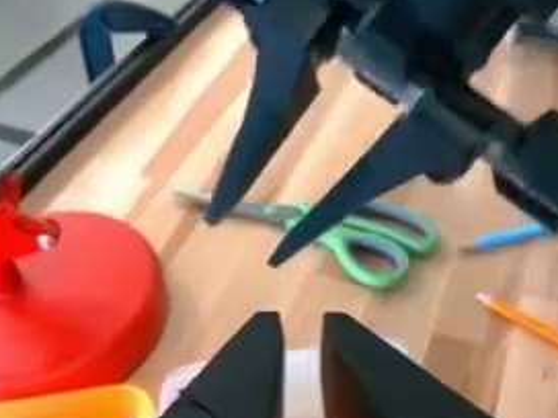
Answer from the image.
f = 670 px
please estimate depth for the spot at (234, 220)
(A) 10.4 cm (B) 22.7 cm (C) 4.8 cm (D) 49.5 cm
D
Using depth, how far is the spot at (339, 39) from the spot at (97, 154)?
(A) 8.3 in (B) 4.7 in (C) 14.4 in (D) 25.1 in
C
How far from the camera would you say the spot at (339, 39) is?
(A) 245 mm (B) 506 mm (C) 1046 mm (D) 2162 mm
A
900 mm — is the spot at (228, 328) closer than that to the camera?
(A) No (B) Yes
B
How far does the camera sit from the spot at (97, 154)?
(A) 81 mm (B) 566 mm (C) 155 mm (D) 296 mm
B
